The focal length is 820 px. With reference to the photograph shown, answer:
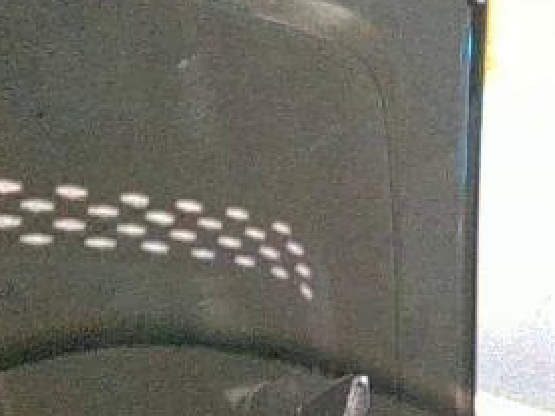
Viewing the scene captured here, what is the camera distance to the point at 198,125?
0.34m

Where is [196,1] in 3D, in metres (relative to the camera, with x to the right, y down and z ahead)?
(-0.031, -0.079, 0.331)

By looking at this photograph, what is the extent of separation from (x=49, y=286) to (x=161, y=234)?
0.158 feet

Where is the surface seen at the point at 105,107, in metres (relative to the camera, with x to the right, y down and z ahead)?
(-0.065, -0.038, 0.327)

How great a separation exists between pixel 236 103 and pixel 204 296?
81 mm

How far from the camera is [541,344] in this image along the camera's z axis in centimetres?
61.2

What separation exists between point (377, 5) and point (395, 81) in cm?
3.2

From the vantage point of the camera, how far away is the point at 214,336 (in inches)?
13.83

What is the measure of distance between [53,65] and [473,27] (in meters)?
0.18

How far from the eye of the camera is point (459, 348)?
37.6 centimetres

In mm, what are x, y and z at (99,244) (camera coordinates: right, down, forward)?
(-70, 15, 333)

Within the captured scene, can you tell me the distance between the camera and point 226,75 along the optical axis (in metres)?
0.34

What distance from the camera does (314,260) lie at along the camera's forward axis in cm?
35.9

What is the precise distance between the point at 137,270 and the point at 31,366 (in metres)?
0.06

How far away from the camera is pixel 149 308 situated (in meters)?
0.34

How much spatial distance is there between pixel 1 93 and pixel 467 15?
0.19 meters

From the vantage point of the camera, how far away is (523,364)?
0.61 metres

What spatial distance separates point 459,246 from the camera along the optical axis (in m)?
0.37
